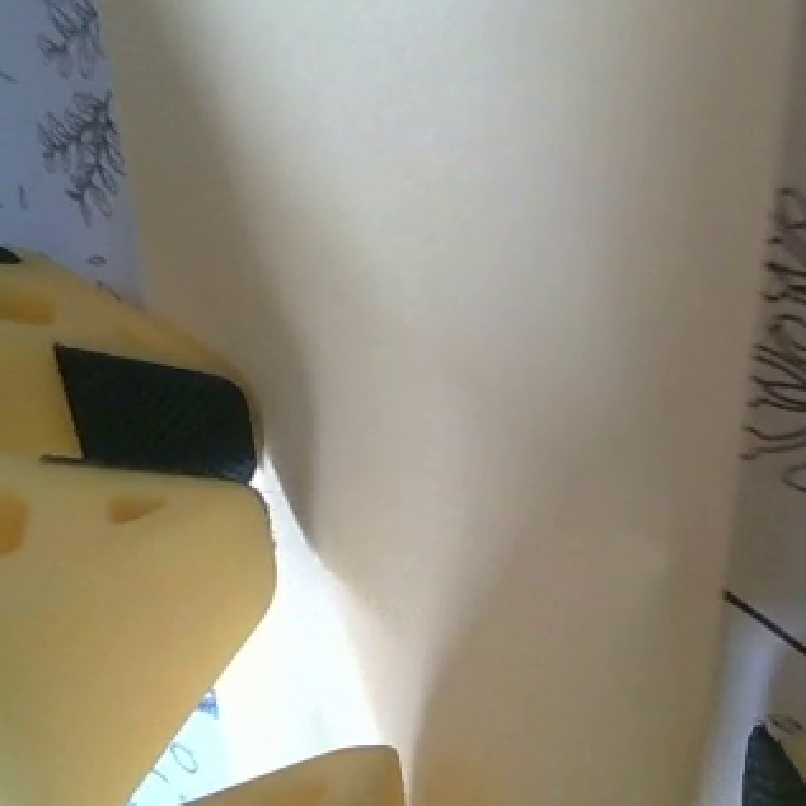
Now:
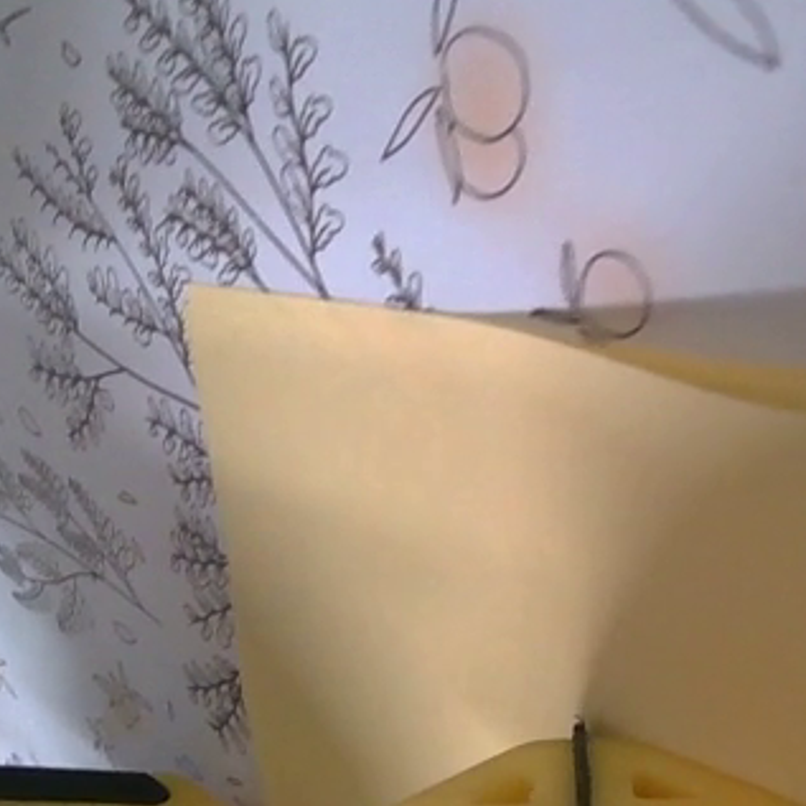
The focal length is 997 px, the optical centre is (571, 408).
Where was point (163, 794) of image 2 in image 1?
[13, 259]
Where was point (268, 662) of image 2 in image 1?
[138, 70]
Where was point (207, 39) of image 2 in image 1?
out of view
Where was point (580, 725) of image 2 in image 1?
moved
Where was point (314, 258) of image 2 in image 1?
out of view
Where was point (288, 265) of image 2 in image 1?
out of view
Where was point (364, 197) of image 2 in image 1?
out of view
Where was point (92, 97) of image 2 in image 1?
out of view
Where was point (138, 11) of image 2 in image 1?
out of view
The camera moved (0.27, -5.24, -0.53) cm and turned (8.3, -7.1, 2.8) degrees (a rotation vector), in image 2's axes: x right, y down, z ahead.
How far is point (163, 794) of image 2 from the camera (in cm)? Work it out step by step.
Match in image 1: (13, 259)
Lens distortion: small
Corrected for the turn = (13, 259) rotated by (-8.3, 7.1, -2.8) degrees = (167, 432)
Parallax in y = 432 - 794 = -362 px
Pixels from centre = 432 - 408 = 24 px
Depth = (focal length · move down - pixels from centre · move ahead) / parallax = (997 · (-5.24) - 24 · (-0.53)) / (-362) = (-5224.28 - (-12.72)) / (-362) = -5211.56 / (-362) = 14.4 cm
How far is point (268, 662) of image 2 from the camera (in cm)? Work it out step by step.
Match in image 1: (138, 70)
Lens distortion: small
Corrected for the turn = (138, 70) rotated by (-8.3, 7.1, -2.8) degrees = (279, 252)
Parallax in y = 252 - 662 = -410 px
Pixels from centre = 252 - 408 = -156 px
Depth = (focal length · move down - pixels from centre · move ahead) / parallax = (997 · (-5.24) - (-156) · (-0.53)) / (-410) = (-5224.28 - 82.68) / (-410) = -5306.96 / (-410) = 12.9 cm
